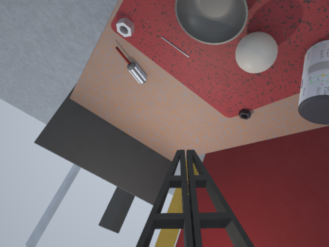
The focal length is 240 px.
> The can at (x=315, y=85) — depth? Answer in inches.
around 13.2 in
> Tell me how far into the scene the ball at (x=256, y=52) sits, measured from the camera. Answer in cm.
around 37.4 cm
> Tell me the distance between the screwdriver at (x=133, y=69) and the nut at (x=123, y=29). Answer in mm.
around 106 mm
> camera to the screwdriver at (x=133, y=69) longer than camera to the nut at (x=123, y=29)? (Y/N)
Y
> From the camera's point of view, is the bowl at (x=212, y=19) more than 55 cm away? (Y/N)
N
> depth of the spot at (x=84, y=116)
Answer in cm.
around 94.0 cm
